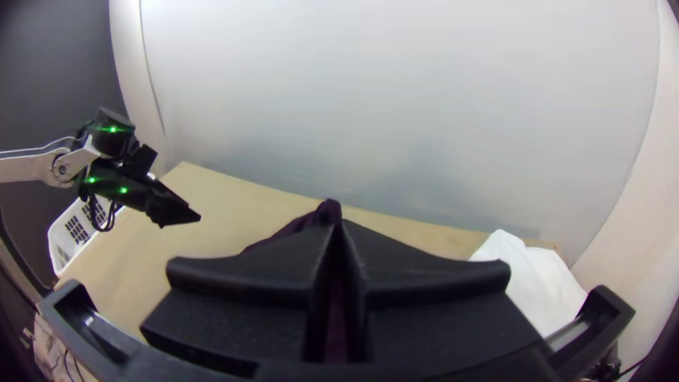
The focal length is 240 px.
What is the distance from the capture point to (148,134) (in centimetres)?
109.0

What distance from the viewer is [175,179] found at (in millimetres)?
683

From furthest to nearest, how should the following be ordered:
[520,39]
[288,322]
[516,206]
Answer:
[516,206] > [520,39] > [288,322]

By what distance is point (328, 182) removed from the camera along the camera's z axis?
0.728 meters

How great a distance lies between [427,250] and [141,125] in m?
1.566

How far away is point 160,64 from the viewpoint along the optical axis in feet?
2.521

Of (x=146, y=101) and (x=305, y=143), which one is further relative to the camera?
(x=146, y=101)

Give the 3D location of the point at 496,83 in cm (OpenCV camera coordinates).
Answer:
(32.9, -16.7, 41.6)

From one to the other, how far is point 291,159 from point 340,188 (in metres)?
0.176

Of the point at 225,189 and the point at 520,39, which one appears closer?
the point at 520,39

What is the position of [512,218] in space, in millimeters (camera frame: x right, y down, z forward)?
(490, 160, 552)

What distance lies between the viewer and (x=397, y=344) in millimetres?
30

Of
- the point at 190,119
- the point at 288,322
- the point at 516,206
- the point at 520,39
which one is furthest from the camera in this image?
the point at 190,119

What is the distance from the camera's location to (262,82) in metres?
0.634

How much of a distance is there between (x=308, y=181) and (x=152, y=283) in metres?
0.542

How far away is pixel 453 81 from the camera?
0.456 metres

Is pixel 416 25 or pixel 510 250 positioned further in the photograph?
pixel 416 25

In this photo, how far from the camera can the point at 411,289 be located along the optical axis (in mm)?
37

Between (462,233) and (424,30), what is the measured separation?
17.58 inches

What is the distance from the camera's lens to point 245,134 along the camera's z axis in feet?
2.491

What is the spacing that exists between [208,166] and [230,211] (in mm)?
489

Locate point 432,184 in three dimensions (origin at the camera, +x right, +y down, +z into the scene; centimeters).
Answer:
(24.1, 6.0, 60.3)

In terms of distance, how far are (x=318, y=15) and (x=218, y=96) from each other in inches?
17.67
